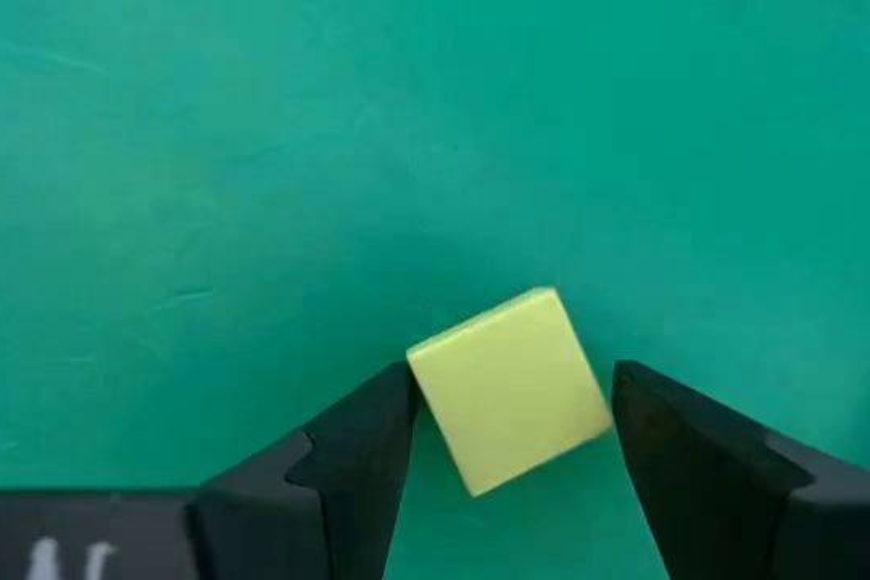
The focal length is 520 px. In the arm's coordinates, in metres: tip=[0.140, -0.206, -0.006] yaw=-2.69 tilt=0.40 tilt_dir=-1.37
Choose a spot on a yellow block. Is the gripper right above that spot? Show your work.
Yellow block: at (509, 390)
Where the gripper would land: (509, 383)
Error right in the image ≈ -0.003 m
Error up in the image ≈ 0.000 m
Image right, in the arm's axes = (cos(yaw), sin(yaw)) = (cos(-2.69), sin(-2.69)) = (-0.900, -0.436)
Image up, in the arm's axes = (-sin(yaw), cos(yaw)) = (0.436, -0.900)
Move = error right · image right + error up · image up = -0.003 · (-0.900, -0.436) + 0.000 · (0.436, -0.900) = (0.003, 0.001) m
Target = tip + move = (0.140, -0.206) + (0.003, 0.001) = (0.143, -0.205) m
Length of the move = √(0.003² + 0.001²) = 0.003 m
Lined up (within 0.02 m)? 0.003 < 0.02, so yes
